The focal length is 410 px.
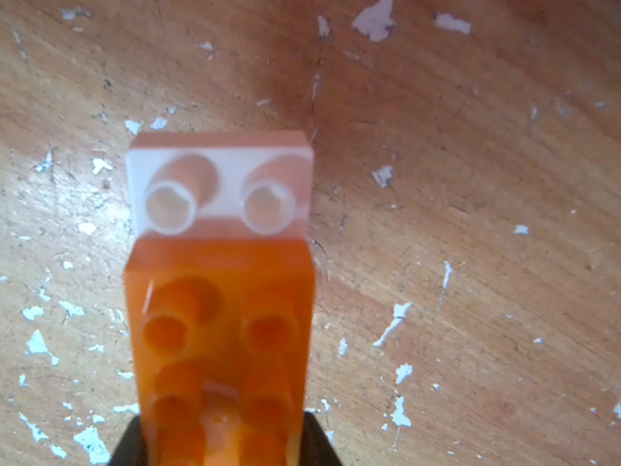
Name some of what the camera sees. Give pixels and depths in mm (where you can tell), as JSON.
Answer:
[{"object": "orange studded plastic brick", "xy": [220, 353], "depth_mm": 73}, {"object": "small white studded brick", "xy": [220, 188]}]

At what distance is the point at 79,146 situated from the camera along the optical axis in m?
0.117

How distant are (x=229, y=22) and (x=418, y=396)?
0.499 feet

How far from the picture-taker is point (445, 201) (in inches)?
5.70

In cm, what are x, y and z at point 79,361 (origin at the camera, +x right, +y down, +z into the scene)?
(-9.5, 4.9, 15.5)

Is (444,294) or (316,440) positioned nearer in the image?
(316,440)

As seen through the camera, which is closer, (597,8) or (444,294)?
(597,8)

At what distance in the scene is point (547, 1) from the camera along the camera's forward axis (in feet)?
0.399

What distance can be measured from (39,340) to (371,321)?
13.0cm

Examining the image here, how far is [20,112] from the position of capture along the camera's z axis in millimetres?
109

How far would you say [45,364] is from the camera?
15.4cm

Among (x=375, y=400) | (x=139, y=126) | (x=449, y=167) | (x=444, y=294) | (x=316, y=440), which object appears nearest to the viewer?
(x=316, y=440)

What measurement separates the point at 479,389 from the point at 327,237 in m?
0.091

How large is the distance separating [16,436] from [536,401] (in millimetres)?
223

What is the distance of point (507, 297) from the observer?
16.6cm

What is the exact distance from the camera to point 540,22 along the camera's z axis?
0.124m

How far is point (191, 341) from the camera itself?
2.69 inches

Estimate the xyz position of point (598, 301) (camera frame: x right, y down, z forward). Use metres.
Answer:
(0.098, 0.021, 0.172)
